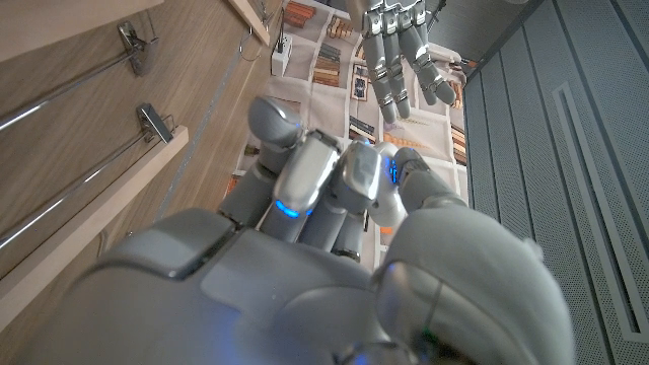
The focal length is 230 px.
**Question:** the depth at the spot at pixel (124, 209)?
A. 14 centimeters
B. 30 centimeters
**Answer:** B

**Question:** How far off is the spot at pixel (563, 117) from whoever took this picture?
A. 126 centimeters
B. 77 centimeters
**Answer:** A

**Question:** Distance between the spot at pixel (498, 169) and the spot at pixel (541, 246) please
A. 105 centimeters
B. 57 centimeters
**Answer:** B

**Question:** Camera distance of the spot at pixel (556, 42)?
A. 81 centimeters
B. 47 centimeters
C. 141 centimeters
D. 27 centimeters
**Answer:** C

